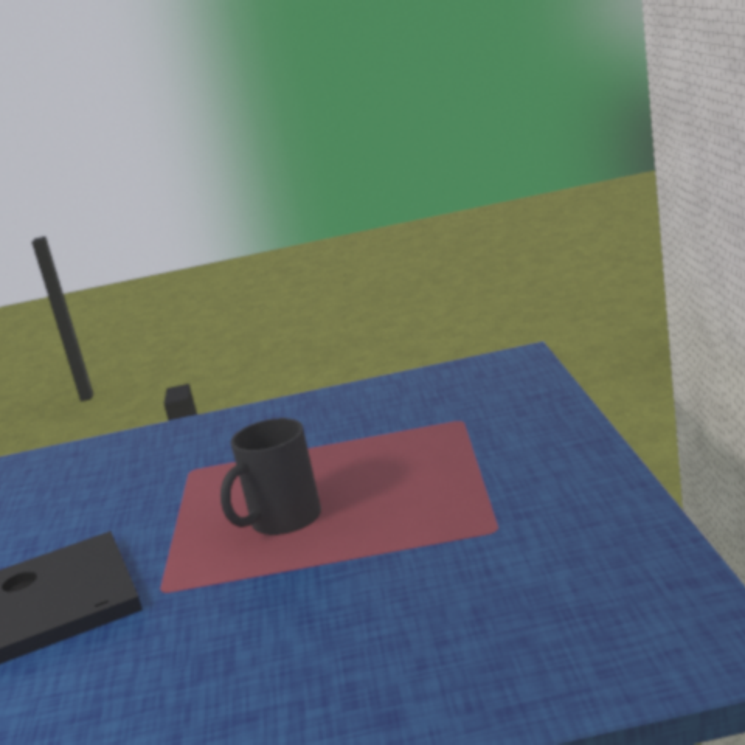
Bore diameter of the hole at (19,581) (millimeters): 32 mm
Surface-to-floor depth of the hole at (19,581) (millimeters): 10 mm
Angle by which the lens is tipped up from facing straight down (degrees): 68°
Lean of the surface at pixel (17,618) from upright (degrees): 90°
